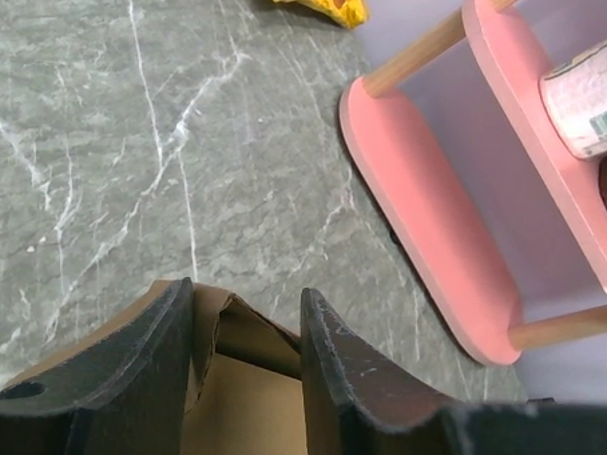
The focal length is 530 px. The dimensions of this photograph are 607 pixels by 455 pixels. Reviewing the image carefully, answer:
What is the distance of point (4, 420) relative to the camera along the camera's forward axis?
41 mm

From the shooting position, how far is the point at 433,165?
69.0 cm

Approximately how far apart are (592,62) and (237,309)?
0.472 metres

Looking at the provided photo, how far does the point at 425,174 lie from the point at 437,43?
0.533 ft

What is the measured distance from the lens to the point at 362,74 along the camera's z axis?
71.5 cm

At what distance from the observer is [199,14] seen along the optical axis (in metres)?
0.528

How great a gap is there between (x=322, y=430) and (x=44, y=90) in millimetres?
374

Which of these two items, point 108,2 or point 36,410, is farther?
point 108,2

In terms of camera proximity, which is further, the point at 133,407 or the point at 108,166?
the point at 108,166

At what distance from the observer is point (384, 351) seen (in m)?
0.534

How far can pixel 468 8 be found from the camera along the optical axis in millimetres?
507

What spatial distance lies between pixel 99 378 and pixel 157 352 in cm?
1.7

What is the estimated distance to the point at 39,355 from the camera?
1.015 feet

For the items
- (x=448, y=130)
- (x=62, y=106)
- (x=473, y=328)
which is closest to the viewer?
(x=62, y=106)

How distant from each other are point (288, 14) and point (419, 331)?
40.6 cm

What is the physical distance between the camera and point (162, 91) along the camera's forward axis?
1.496 feet

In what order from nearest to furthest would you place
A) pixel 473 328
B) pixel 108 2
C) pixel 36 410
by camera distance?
pixel 36 410, pixel 108 2, pixel 473 328

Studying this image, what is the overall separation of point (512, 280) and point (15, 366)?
0.624m

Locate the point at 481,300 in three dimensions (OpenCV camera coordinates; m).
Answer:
(0.216, 0.089, 0.649)

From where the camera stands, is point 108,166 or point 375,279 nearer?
point 108,166

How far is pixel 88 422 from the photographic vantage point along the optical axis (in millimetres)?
61

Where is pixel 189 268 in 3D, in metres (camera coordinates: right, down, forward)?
(-0.091, 0.032, 0.409)

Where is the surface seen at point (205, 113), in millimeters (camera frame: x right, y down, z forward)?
(-92, -106, 483)
